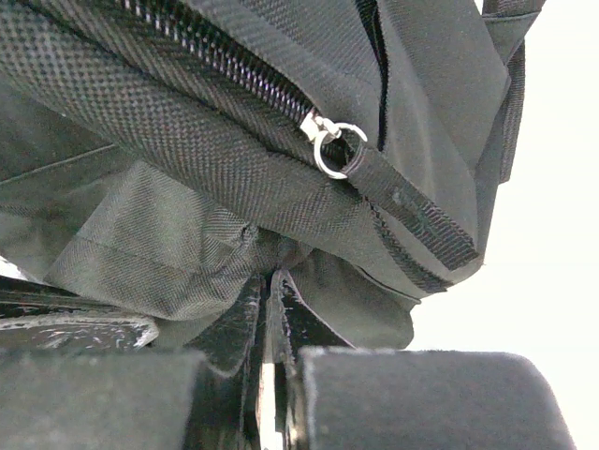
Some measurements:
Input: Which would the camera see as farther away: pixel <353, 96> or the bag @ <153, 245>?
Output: the bag @ <153, 245>
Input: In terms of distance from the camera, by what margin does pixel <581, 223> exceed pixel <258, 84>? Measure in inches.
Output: ~5.8 inches
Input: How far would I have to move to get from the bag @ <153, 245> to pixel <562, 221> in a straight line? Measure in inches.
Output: ~9.2 inches
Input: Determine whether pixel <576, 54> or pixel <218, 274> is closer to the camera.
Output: pixel <218, 274>
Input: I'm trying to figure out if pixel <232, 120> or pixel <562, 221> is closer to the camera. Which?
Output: pixel <232, 120>
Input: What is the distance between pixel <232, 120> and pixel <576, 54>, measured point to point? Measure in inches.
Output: ~11.1 inches
